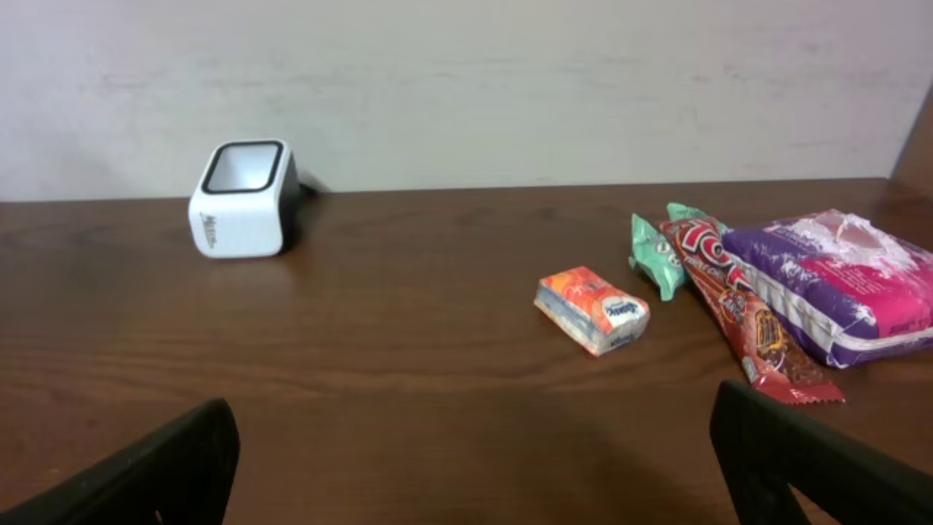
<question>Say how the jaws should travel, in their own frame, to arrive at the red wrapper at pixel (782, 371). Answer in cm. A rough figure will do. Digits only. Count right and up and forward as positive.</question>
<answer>[+21, -12, +18]</answer>
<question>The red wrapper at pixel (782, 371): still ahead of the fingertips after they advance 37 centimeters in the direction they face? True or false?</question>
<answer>False</answer>
